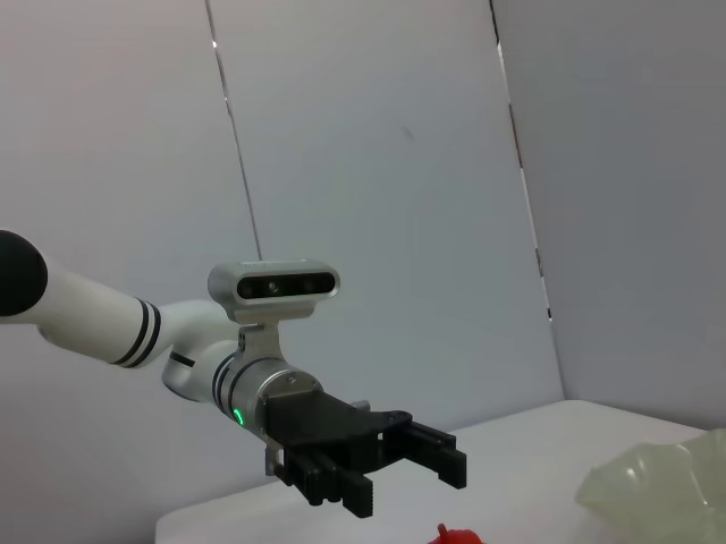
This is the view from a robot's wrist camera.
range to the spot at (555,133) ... 36.4 inches
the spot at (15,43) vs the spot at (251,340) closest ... The spot at (251,340)
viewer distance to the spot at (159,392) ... 33.3 inches
